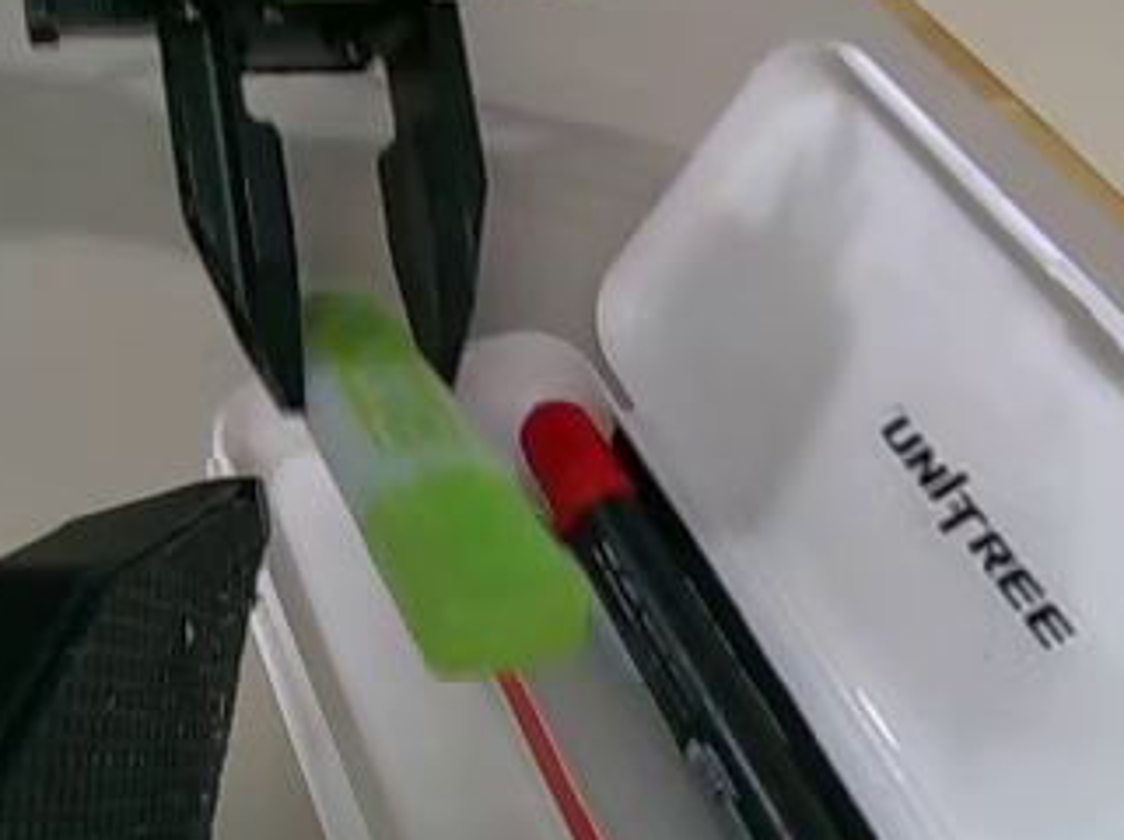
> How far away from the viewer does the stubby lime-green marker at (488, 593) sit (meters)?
Roughly 0.217 meters from the viewpoint.
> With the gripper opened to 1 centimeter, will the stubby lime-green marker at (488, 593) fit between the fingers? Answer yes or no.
No
